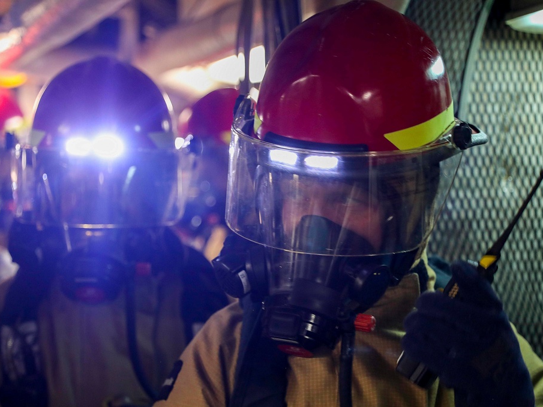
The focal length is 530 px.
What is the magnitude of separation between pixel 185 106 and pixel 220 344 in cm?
648

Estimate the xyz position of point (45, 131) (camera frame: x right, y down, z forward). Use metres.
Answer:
(-0.91, -0.29, 2.09)

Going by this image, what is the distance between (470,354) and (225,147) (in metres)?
1.89

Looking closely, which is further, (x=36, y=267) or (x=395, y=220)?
(x=36, y=267)

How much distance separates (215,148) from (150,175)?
0.68 m

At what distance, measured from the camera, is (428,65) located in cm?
117

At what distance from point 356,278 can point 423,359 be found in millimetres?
210

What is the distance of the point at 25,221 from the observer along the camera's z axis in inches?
82.8

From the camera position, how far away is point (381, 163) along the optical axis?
109 cm

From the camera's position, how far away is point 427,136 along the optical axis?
3.79 ft

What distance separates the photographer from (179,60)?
4438mm

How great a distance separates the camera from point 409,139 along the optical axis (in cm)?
114

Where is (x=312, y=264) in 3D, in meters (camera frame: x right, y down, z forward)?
(0.09, 0.13, 1.16)

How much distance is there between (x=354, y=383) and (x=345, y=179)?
49 cm

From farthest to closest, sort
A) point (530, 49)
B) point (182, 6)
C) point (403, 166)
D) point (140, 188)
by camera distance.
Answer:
point (182, 6), point (140, 188), point (530, 49), point (403, 166)

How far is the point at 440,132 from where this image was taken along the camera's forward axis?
118cm

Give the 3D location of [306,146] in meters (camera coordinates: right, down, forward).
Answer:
(0.07, -0.12, 1.11)

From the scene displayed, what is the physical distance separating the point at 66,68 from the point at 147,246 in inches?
32.7

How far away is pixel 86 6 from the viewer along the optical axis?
2.72 m

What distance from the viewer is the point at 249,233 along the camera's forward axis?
125 cm

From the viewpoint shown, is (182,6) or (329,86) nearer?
(329,86)

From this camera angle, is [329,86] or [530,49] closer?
[329,86]

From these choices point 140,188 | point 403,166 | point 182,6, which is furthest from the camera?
point 182,6
